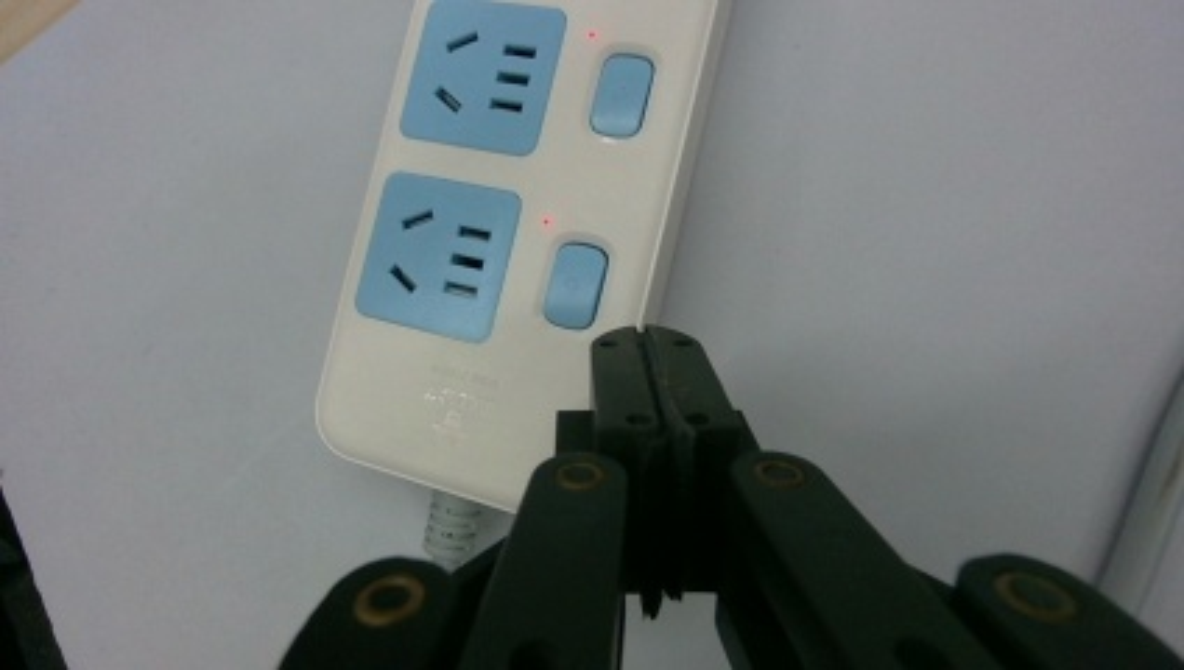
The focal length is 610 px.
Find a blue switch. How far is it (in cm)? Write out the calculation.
Pixel: (582, 261)
Edges: (565, 328), (586, 244)
Span in the image = √((586 - 565)² + (328 - 244)²) = 87 px
Actual span ≈ 1.8 cm
Distance from the camera = focal length × actual span / span in the image = 610 × 1.8 / 87 = 12.6 cm
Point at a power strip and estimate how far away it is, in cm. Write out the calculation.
Pixel: (531, 174)
Edges: (366, 192), (664, 267)
Span in the image = √((664 - 366)² + (267 - 192)²) = 307 px
Actual span ≈ 7.1 cm
Distance from the camera = focal length × actual span / span in the image = 610 × 7.1 / 307 = 14.1 cm
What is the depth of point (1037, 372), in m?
0.135
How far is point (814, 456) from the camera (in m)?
0.143
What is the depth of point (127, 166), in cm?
19.3
